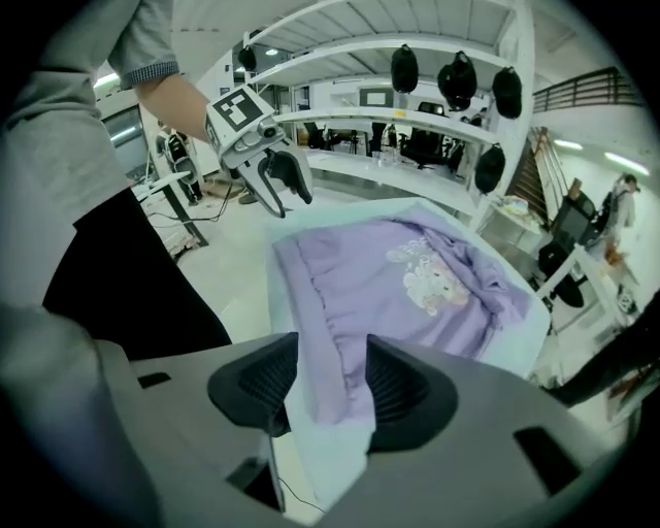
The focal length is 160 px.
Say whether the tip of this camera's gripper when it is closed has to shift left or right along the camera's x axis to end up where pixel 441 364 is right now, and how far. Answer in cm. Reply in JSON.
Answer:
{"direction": "right", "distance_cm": 5.2}

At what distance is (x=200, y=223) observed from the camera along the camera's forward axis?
1.667 m

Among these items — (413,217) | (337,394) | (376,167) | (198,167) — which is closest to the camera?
(337,394)

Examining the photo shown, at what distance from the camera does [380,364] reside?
0.249 ft

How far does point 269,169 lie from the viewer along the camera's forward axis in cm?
23.0

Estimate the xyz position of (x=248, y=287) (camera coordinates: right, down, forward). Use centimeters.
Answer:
(-62.1, 19.2, 105.4)

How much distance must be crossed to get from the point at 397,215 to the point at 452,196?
28.26 inches

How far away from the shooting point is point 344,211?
1.481ft

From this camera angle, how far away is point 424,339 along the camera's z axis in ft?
0.631

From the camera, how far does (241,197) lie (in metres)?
2.111

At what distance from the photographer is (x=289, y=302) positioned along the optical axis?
23.8 cm

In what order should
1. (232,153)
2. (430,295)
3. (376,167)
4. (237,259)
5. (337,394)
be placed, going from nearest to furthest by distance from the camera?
1. (337,394)
2. (232,153)
3. (430,295)
4. (376,167)
5. (237,259)

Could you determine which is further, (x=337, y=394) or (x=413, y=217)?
(x=413, y=217)

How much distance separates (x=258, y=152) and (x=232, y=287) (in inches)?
44.38

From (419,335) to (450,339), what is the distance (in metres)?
0.051

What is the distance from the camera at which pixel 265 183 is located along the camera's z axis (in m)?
0.201

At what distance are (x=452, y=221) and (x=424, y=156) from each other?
1.560 m

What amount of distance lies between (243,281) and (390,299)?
1.148m

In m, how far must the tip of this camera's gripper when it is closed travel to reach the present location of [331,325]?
0.110

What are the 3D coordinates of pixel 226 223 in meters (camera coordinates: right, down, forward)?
(-1.286, -0.459, 1.646)

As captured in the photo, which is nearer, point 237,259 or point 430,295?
point 430,295

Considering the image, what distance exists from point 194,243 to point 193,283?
47.8cm

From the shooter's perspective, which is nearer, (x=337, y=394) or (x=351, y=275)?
(x=337, y=394)

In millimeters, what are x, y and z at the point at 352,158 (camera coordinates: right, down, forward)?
(177, -928, 1250)

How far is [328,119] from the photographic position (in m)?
1.258

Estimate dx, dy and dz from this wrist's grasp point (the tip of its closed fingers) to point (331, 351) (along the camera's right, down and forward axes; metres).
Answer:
(0.006, 0.060, 0.072)

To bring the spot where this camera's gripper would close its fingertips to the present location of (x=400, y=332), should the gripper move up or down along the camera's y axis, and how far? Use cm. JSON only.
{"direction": "down", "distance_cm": 5.2}
